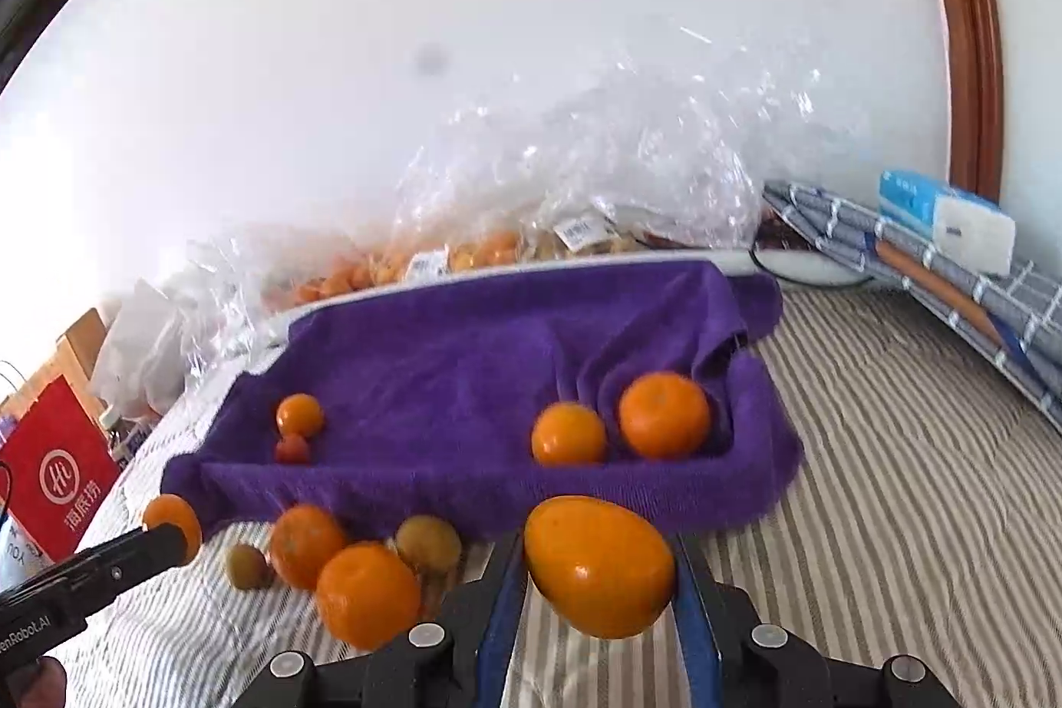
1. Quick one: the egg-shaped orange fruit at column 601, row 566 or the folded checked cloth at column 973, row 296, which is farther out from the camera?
the folded checked cloth
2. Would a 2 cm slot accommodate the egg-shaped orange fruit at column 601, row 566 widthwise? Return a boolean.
false
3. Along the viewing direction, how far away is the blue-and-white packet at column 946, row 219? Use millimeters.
about 273 mm
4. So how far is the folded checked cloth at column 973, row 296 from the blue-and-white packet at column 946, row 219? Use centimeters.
about 10.4 cm
